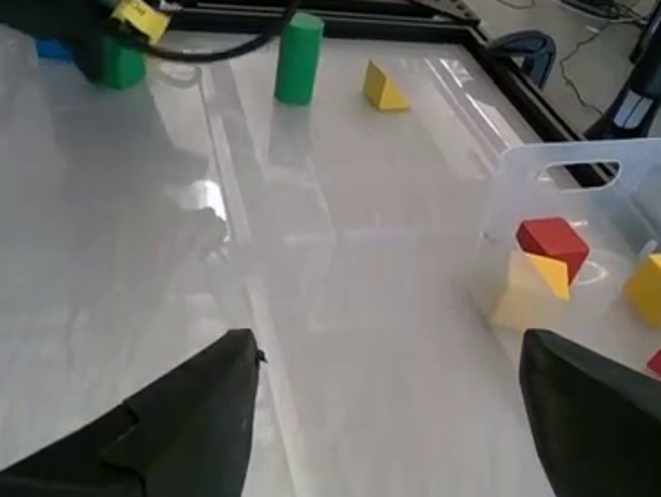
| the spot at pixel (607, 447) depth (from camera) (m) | 0.078 |
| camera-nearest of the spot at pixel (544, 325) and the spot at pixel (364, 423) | spot at pixel (364, 423) |
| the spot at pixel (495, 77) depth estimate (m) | 0.559 |
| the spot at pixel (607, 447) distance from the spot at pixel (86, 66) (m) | 0.426 |
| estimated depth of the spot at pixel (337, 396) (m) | 0.278 |
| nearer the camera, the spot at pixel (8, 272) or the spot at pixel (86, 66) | spot at pixel (8, 272) |
